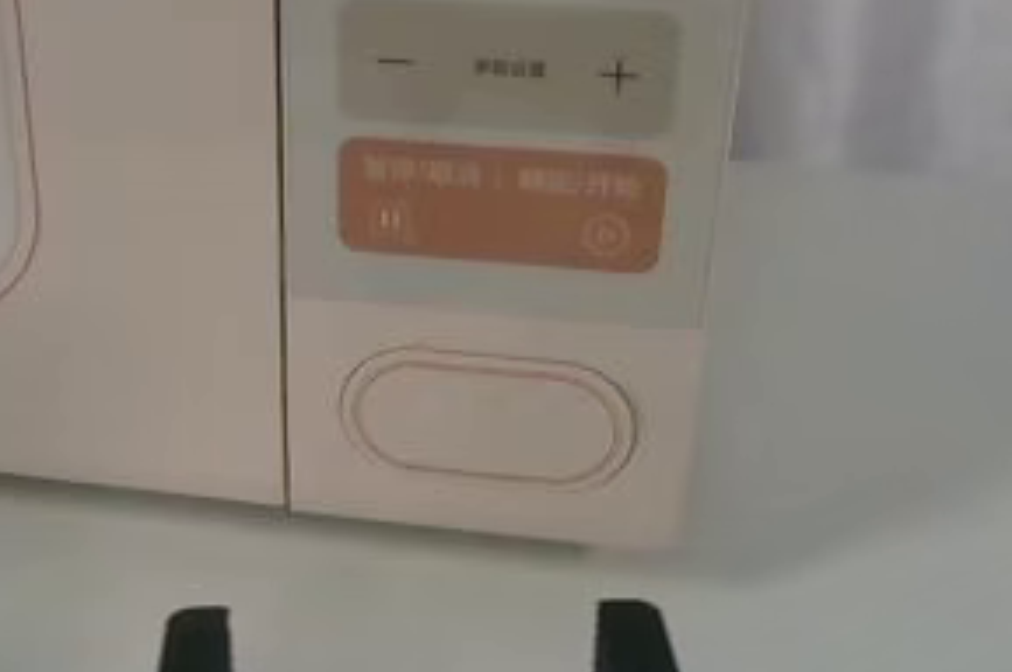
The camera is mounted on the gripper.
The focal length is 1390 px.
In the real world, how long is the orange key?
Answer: Approximately 5.8 cm
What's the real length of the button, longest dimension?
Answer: Approximately 5.6 cm
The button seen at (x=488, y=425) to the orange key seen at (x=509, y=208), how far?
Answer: Approximately 4.7 cm
